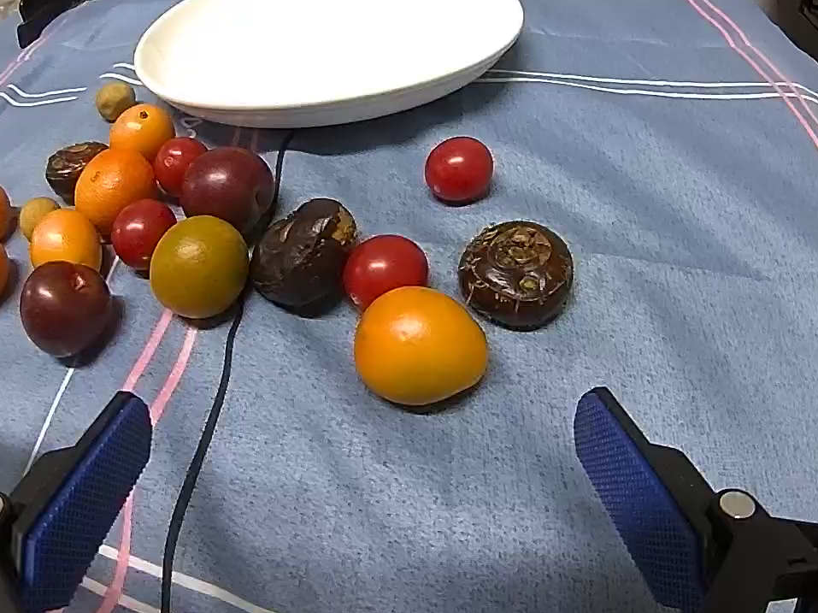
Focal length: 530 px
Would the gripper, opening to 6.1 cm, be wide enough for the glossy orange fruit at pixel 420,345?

Yep

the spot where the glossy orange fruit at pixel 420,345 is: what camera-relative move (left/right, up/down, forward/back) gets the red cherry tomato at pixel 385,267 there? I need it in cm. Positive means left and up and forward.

[-0.9, -2.1, -2.9]

